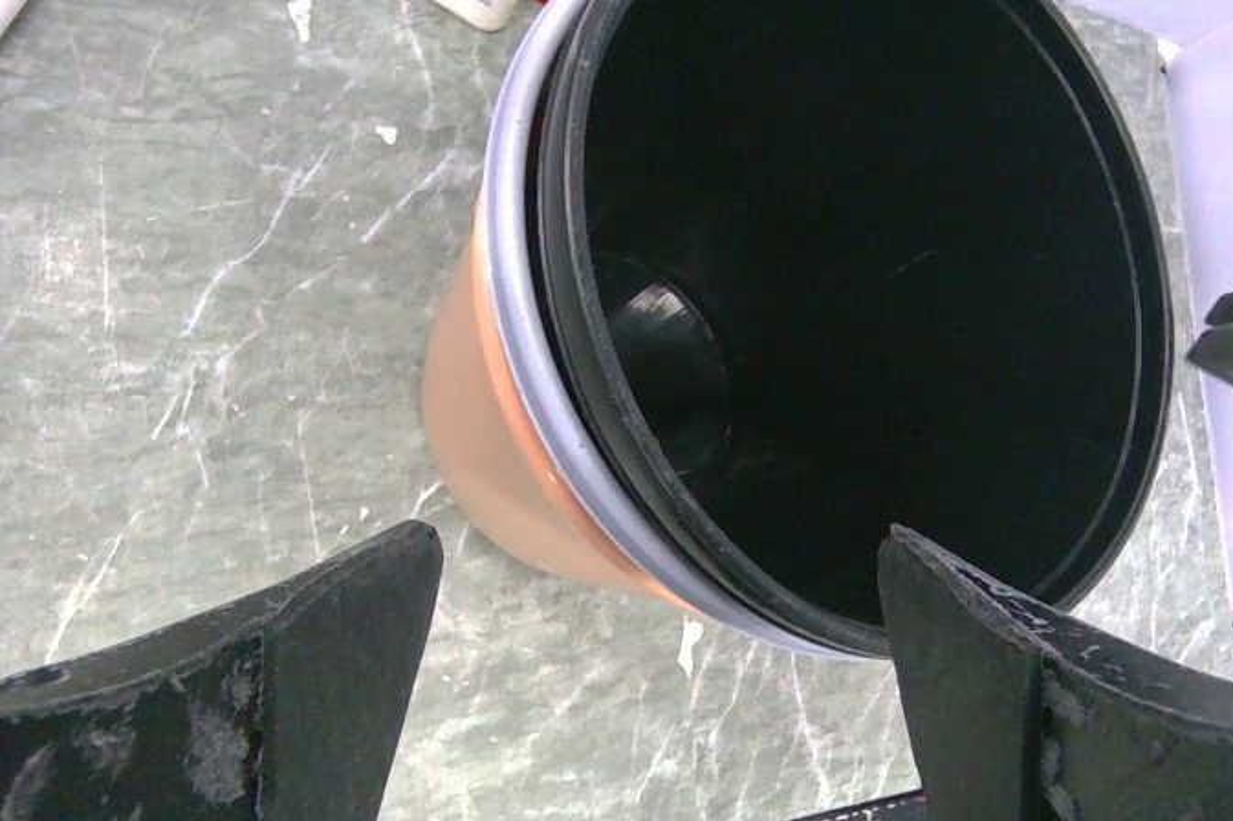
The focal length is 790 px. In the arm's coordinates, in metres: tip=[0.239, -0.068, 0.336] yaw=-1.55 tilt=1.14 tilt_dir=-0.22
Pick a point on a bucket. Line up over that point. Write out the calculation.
Bucket: at (799, 338)
Where the gripper would land: (404, 577)
Error right in the image ≈ 0.184 m
Error up in the image ≈ 0.133 m
Image right, in the arm's axes = (cos(yaw), sin(yaw)) = (cos(-1.55), sin(-1.55)) = (0.021, -1.000)
Image up, in the arm's axes = (-sin(yaw), cos(yaw)) = (1.000, 0.021)
Move = error right × image right + error up × image up = 0.184 × (0.021, -1.000) + 0.133 × (1.000, 0.021) = (0.137, -0.181) m
Goal = tip + move = (0.239, -0.068) + (0.137, -0.181) = (0.376, -0.249) m
Distance to move = √(0.137² + (-0.181)²) = 0.227 m
Lined up to begin with (within 0.02 m)? 0.227 ≥ 0.02, so no
